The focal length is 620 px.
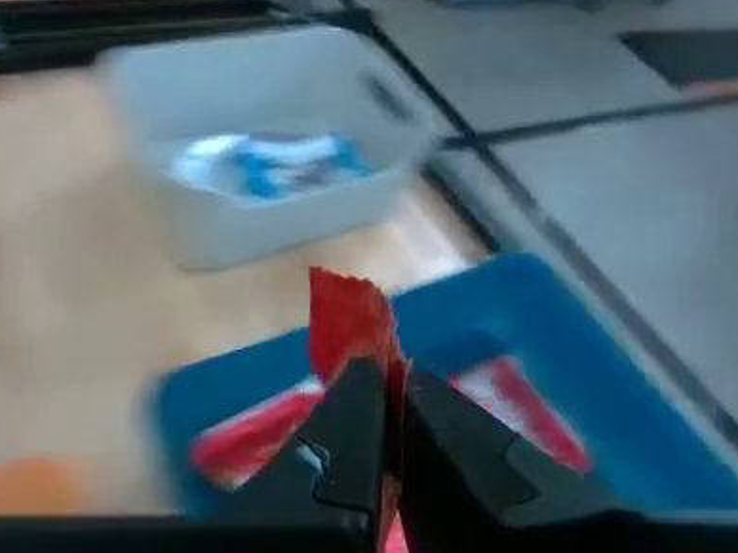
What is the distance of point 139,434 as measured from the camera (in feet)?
1.043

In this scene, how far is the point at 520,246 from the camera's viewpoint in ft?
1.539

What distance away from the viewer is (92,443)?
307mm

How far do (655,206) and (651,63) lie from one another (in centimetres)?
102.5

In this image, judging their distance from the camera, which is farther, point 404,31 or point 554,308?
point 404,31

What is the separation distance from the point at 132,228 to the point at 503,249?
0.265 metres

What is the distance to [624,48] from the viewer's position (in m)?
2.829

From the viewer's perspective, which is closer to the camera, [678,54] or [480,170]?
[480,170]

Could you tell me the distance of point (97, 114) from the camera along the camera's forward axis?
0.462 m

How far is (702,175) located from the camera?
90.95 inches

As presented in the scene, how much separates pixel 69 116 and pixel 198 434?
281 millimetres

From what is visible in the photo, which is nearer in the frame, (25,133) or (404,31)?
(25,133)

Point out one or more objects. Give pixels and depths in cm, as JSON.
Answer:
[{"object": "red wrapper", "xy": [345, 316], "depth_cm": 11.5}]

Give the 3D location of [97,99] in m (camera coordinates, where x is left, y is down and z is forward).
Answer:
(0.212, -0.138, 0.473)

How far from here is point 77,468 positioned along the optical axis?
0.297 m

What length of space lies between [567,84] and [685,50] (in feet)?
3.014

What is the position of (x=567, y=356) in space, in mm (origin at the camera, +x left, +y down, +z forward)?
(-123, 50, 390)

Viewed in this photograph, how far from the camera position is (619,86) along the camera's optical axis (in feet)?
8.471
